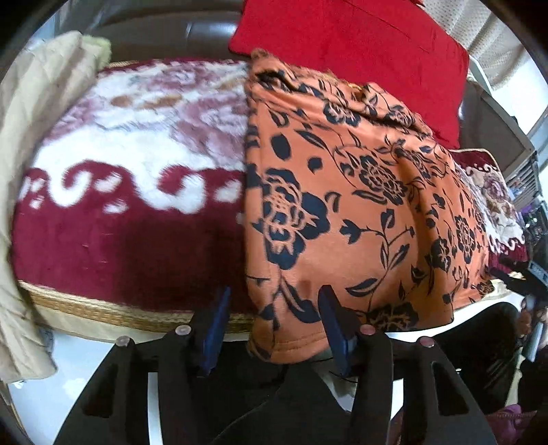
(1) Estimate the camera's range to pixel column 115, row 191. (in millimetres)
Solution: I'd say 126 millimetres.
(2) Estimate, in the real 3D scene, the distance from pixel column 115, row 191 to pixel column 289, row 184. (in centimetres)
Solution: Approximately 13.5 centimetres.
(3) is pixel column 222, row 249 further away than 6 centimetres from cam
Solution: yep
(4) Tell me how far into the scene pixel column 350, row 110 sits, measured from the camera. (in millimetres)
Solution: About 237 millimetres.
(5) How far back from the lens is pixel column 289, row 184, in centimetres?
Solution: That's 14.5 centimetres.
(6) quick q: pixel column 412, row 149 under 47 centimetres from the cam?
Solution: yep
